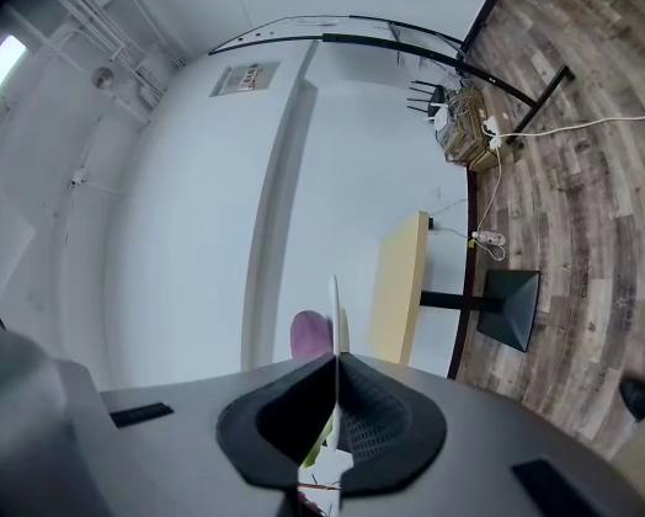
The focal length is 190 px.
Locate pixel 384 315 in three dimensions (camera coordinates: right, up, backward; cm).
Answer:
(27.1, -25.2, -76.5)

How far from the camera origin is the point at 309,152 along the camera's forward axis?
120.2 cm

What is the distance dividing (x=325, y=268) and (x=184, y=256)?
92.7 cm

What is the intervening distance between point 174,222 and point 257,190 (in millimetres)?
656

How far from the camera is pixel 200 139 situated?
1131 millimetres

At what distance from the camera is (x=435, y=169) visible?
1.12 meters

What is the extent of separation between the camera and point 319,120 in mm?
1215

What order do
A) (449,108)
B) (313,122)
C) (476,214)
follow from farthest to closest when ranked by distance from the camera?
(313,122), (476,214), (449,108)

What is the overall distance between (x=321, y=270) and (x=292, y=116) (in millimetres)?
1184

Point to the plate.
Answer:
[335, 307]

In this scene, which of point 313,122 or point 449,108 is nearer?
point 449,108

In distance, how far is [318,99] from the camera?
4.040 ft

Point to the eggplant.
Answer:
[309,334]

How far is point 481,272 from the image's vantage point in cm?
97.7

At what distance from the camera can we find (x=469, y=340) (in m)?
0.98

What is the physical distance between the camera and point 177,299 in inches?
41.71

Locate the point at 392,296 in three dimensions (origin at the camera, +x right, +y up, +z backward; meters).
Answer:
(0.278, -0.151, -0.704)

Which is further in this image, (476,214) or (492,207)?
(476,214)

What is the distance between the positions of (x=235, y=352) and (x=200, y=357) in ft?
0.97
